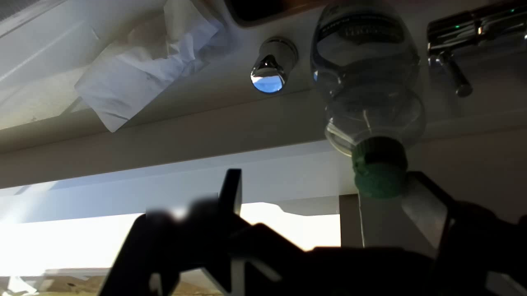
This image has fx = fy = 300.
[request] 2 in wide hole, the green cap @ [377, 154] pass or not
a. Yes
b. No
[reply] a.
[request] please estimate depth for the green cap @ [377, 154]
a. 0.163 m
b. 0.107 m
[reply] a.
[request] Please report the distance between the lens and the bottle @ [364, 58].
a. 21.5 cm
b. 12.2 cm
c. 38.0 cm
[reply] a.
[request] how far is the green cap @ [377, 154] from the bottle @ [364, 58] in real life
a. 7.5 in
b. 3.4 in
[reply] b.
